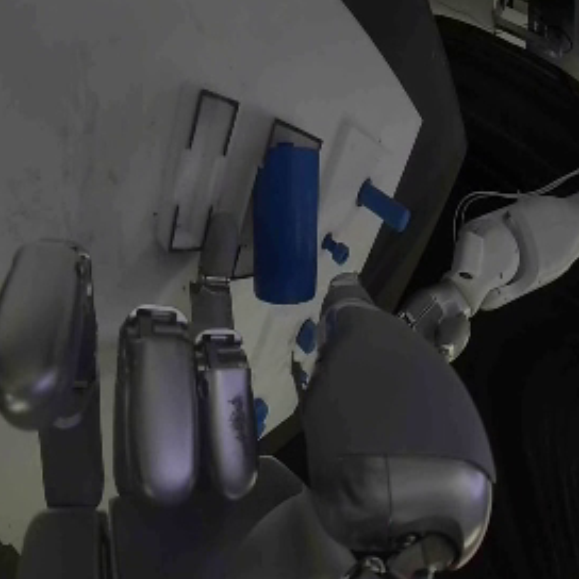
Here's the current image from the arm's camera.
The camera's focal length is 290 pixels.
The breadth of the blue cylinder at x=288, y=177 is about 2.9 cm.
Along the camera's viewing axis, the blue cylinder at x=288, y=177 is 12.3 cm out.
